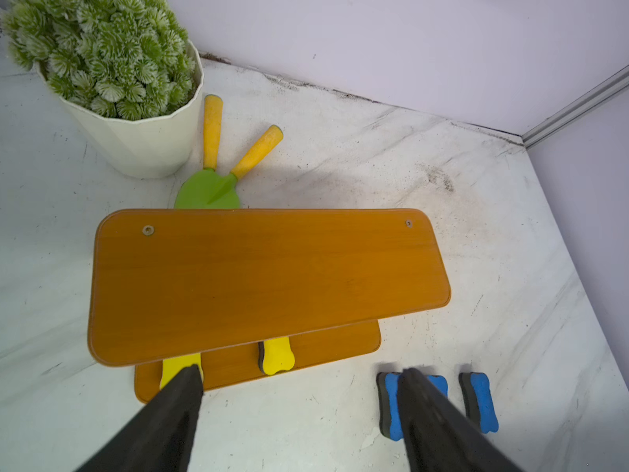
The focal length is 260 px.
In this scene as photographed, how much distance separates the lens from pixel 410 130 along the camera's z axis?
574mm

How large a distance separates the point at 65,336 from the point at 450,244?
1.858 ft

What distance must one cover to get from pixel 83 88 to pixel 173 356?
0.214m

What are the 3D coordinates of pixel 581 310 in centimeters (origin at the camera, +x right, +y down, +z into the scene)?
(57.0, 14.8, 59.4)

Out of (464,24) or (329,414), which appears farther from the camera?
(464,24)

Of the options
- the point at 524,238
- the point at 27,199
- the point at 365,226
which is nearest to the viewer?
the point at 365,226

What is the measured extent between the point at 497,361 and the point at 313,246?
42.3cm

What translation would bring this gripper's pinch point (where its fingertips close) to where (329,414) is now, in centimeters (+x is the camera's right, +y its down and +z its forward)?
(2.2, 15.4, 23.1)

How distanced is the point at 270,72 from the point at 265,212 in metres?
0.360

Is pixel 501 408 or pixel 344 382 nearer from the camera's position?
pixel 344 382

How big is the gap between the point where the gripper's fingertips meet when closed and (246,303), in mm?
108

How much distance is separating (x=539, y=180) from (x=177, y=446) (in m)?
0.932

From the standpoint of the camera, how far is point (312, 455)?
1.003ft

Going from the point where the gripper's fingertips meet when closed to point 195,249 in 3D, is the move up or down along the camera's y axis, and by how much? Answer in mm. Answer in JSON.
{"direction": "up", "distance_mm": 40}

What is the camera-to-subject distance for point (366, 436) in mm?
336

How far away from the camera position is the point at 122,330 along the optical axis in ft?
0.522

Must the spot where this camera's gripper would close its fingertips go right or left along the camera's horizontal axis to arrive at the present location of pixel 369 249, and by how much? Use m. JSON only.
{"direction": "right", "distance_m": 0.055}

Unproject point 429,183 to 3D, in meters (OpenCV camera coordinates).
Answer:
(0.229, -0.100, 0.542)

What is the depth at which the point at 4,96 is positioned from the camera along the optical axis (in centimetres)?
29.8

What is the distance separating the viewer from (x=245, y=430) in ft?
0.945

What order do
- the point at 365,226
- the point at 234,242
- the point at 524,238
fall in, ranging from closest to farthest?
the point at 234,242 → the point at 365,226 → the point at 524,238

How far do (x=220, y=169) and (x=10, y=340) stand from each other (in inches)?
10.77

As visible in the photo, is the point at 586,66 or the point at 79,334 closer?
the point at 79,334

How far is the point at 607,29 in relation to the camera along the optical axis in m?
0.493

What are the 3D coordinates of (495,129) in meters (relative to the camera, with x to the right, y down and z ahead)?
(0.468, -0.260, 0.706)

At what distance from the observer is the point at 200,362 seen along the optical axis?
11.24 inches

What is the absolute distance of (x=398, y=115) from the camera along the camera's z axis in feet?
1.883
